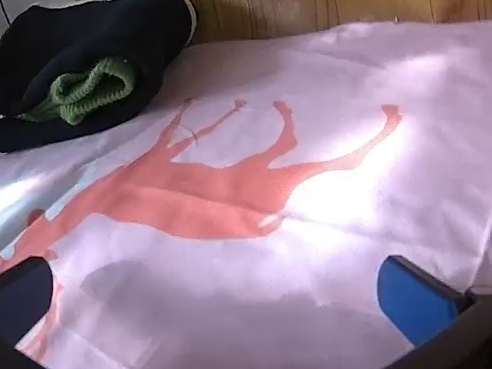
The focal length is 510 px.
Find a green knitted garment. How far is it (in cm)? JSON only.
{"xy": [74, 95], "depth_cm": 37.0}
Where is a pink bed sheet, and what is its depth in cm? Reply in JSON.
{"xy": [215, 239], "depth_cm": 23.0}
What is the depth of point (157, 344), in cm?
18.5
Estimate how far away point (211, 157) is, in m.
0.29
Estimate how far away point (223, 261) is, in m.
0.21
